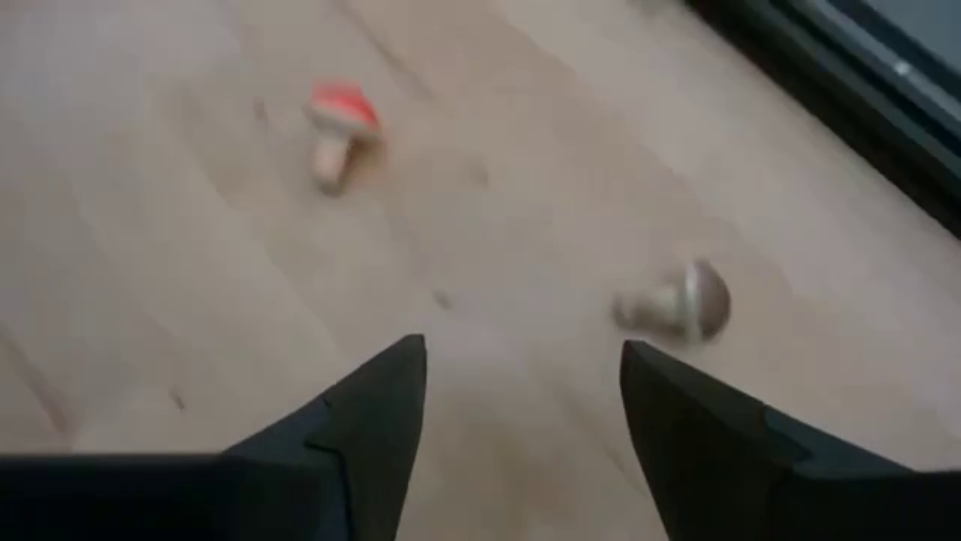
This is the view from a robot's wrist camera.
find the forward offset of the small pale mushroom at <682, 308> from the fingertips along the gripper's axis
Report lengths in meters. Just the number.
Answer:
0.068
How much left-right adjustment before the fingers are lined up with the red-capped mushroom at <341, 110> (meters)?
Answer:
left by 0.064
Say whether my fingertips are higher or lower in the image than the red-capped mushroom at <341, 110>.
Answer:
lower
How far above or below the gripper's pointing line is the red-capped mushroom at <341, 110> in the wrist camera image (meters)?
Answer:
up by 0.049
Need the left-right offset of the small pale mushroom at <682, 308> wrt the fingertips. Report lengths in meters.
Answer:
right by 0.062
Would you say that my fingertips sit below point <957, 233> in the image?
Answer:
yes
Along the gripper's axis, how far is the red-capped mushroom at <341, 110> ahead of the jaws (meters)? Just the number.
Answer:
0.095
